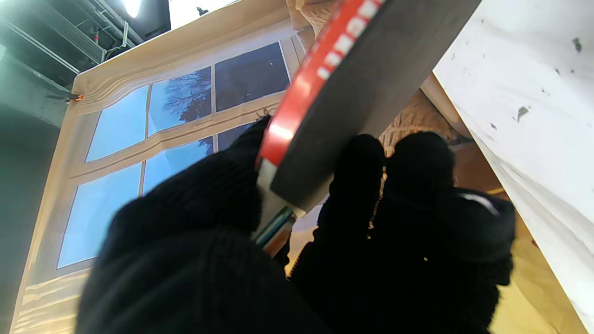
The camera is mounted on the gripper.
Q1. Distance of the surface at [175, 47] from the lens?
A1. 0.89 m.

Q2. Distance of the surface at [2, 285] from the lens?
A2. 1.70 m.

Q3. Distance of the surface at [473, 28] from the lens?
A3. 0.31 m.

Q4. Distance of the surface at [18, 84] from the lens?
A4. 2.10 m.

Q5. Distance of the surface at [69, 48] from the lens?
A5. 2.49 m.

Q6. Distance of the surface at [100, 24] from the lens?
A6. 2.78 m.

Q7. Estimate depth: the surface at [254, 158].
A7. 0.08 m.

